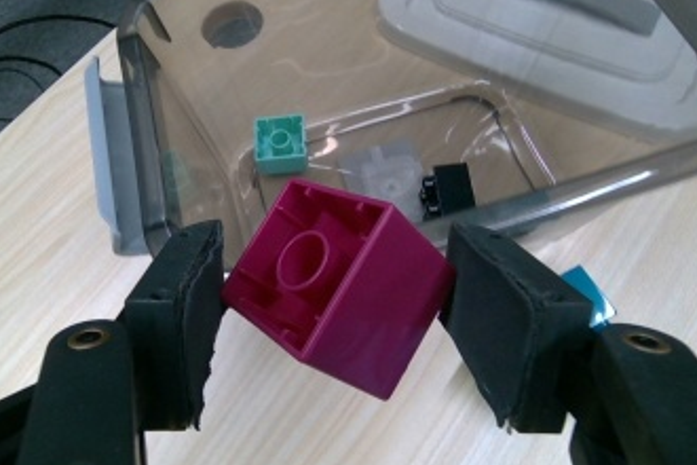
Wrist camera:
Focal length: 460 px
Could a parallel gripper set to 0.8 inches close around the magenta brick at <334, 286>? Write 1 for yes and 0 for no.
0

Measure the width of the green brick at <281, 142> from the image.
To fit around the green brick at <281, 142>, the fingers should spread 1.3 inches.

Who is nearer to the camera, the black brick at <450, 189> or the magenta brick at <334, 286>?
Between the black brick at <450, 189> and the magenta brick at <334, 286>, the one closer to the camera is the magenta brick.

